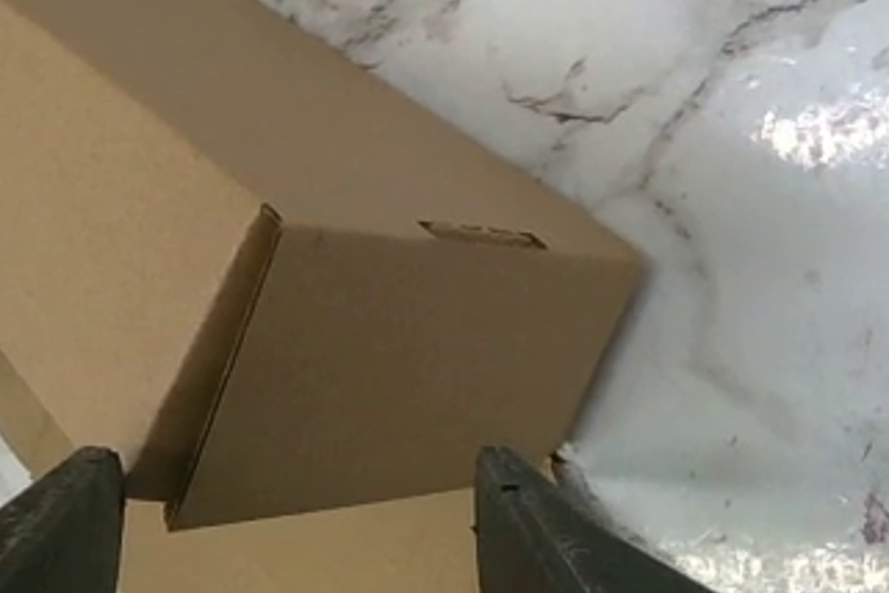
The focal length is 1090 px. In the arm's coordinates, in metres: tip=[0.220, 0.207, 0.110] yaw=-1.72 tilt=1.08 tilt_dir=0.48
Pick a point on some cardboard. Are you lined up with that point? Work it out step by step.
Cardboard: at (272, 286)
Going straight down, the gripper lands at: (672, 404)
Gap right in the image ~ 0.000 m
Gap up in the image ~ 0.026 m
Image right, in the arm's axes = (cos(yaw), sin(yaw)) = (cos(-1.72), sin(-1.72)) = (-0.149, -0.989)
Image up, in the arm's axes = (-sin(yaw), cos(yaw)) = (0.989, -0.149)
Move = gap right * image right + gap up * image up = 0.000 * (-0.149, -0.989) + 0.026 * (0.989, -0.149) = (0.026, -0.004) m
New position = tip + move = (0.220, 0.207) + (0.026, -0.004) = (0.246, 0.203) m
Distance to move = sqrt(0.026**2 + (-0.004)**2) = 0.026 m
Lined up (within 0.02 m)? 0.026 >= 0.02, so no
